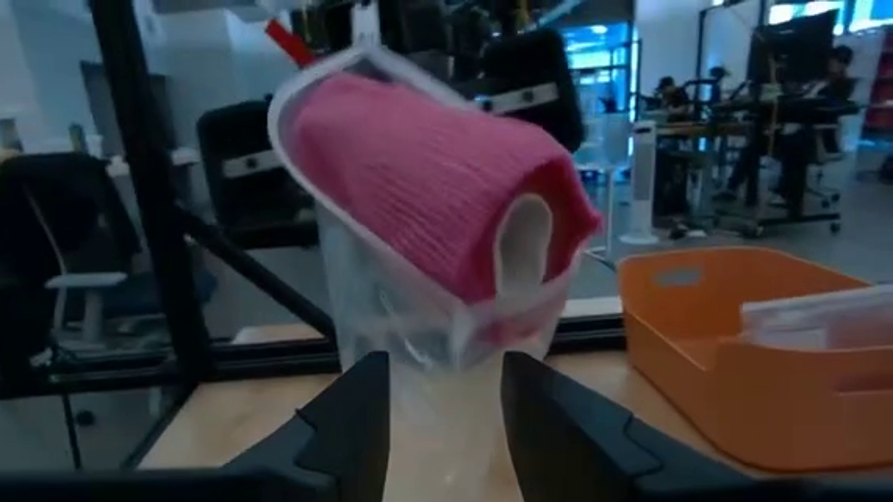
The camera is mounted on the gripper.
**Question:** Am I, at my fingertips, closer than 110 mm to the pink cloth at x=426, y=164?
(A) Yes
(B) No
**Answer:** (A)

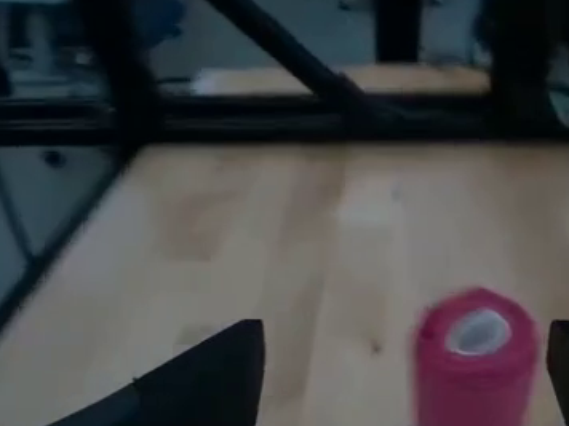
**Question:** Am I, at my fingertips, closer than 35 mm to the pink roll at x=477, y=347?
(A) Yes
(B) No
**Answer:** (B)

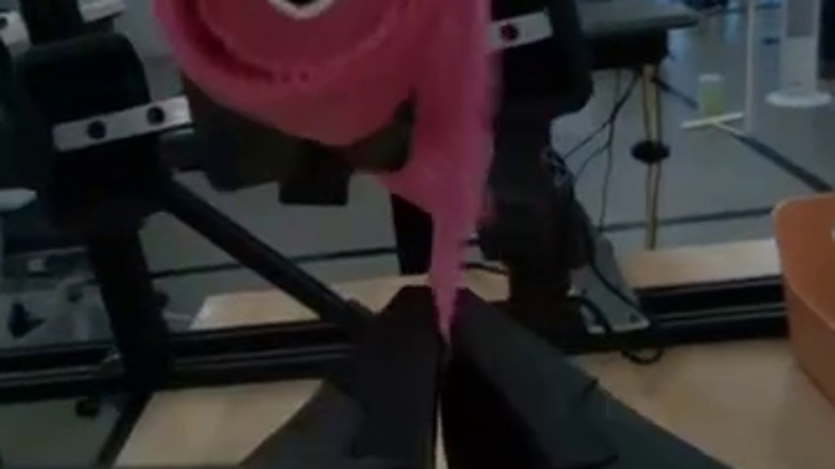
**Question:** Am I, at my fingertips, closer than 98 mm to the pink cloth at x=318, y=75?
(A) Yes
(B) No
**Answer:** (A)

